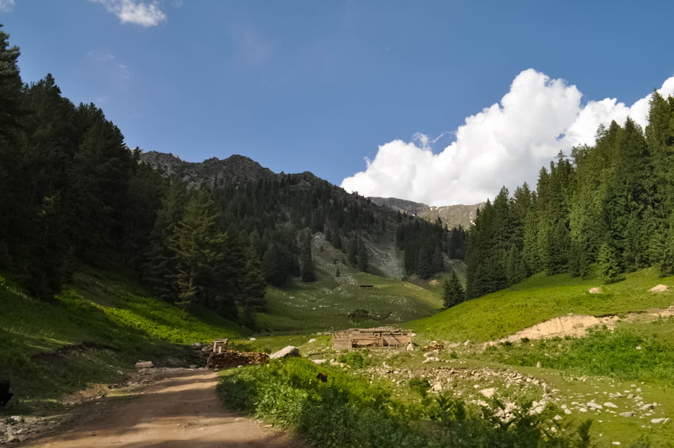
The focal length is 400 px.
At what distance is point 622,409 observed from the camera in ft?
42.0

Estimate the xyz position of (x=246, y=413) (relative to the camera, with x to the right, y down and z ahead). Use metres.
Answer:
(-2.93, 6.11, 12.84)

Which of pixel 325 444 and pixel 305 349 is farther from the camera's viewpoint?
pixel 305 349

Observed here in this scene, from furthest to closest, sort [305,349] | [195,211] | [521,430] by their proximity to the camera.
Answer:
[195,211] > [305,349] > [521,430]

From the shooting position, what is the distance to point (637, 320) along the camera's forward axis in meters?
30.0

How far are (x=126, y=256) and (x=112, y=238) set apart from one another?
13.7 ft

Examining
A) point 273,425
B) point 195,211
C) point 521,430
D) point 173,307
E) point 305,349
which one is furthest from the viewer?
point 195,211

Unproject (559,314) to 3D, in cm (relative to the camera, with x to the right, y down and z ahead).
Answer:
(1866, 756, 3334)

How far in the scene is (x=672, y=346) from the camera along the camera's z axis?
861 inches

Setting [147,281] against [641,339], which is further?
[147,281]

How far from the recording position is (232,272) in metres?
70.0

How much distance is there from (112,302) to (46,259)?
12688 millimetres

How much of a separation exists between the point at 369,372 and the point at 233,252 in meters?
54.3

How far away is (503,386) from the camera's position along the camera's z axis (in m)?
18.1

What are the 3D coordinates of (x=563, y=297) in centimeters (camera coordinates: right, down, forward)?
(2527, 825, 4434)

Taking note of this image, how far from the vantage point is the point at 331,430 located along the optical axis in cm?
930

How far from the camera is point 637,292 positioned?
40.6m

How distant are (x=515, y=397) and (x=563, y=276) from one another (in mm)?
71796

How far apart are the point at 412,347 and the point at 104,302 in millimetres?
30117

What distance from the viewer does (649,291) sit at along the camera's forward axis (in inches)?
1588

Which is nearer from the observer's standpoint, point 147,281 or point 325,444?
point 325,444

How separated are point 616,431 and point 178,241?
57.8 metres

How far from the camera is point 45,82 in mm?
64688
